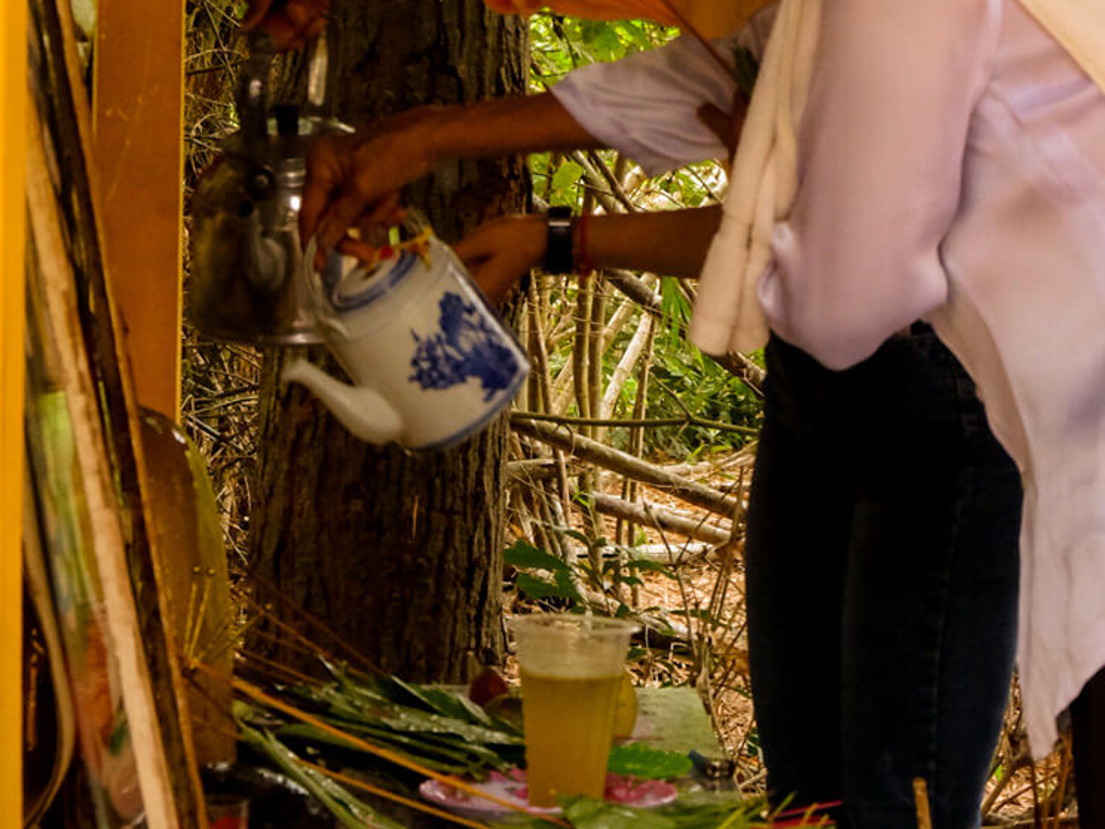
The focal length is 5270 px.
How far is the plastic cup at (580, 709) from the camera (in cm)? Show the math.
Edges: (572, 614), (572, 800)
Actual span ≈ 11.9 cm
Span in pixels = 800 − 614 = 186 px
Depth = focal length × actual span / span in pixels = 5270 × 11.9 / 186 = 337.2 cm
